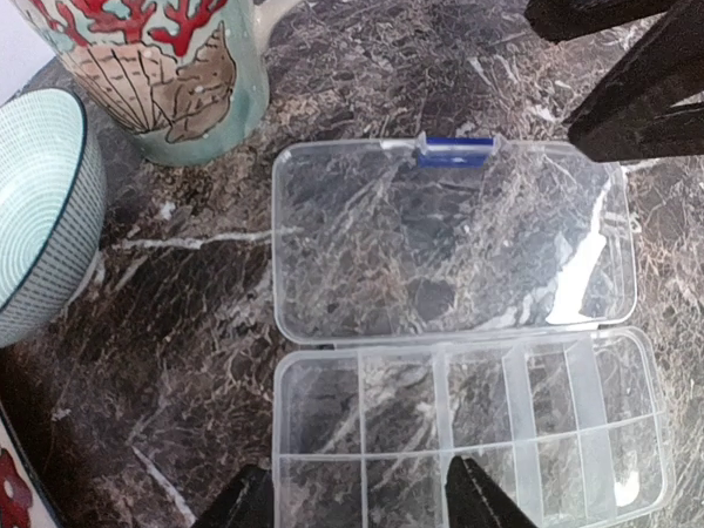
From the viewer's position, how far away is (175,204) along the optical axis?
0.164 meters

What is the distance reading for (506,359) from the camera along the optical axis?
0.131 meters

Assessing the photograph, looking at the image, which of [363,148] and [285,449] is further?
[363,148]

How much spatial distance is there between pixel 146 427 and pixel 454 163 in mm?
160

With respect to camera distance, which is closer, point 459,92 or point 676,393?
point 676,393

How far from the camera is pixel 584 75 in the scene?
0.186 m

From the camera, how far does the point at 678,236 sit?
14.6 centimetres

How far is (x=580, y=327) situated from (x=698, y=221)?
99 mm

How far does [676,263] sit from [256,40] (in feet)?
0.674

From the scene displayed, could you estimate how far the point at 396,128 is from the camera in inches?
6.82

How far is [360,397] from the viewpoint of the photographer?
129 mm

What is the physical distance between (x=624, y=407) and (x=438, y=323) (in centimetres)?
8.1

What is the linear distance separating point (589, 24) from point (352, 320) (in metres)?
0.128

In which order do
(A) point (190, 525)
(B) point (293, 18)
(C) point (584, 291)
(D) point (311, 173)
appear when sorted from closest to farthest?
1. (A) point (190, 525)
2. (C) point (584, 291)
3. (D) point (311, 173)
4. (B) point (293, 18)

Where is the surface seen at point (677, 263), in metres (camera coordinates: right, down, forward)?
(0.147, -0.001, 0.140)

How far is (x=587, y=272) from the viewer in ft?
0.465

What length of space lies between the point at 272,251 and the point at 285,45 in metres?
0.129

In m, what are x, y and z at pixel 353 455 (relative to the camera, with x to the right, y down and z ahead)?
(0.001, 0.063, 0.122)

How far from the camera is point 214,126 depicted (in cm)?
15.3

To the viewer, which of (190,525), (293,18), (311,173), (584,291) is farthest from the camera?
(293,18)

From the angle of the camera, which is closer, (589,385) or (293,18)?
(589,385)

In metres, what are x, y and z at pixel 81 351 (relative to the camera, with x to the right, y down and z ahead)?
(-0.113, 0.036, 0.140)

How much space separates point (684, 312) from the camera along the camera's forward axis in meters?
0.132
